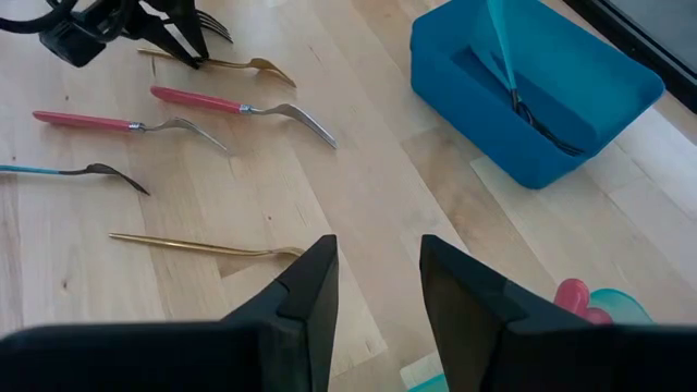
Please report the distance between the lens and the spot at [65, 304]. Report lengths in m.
0.266 meters.
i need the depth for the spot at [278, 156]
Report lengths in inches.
12.9 inches.
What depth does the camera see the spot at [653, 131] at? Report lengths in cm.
34.2 centimeters.
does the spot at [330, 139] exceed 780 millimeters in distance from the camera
Nope.
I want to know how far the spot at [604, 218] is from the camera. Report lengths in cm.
30.0 centimeters.
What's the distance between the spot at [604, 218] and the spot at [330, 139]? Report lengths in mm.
248 millimeters.
